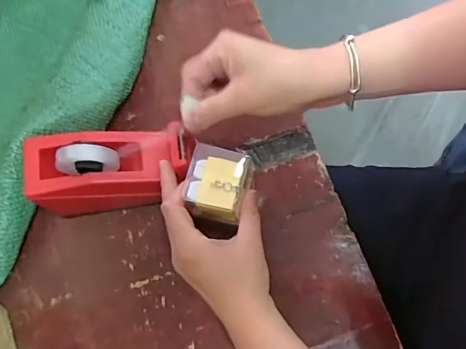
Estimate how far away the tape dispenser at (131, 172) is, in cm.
38.2
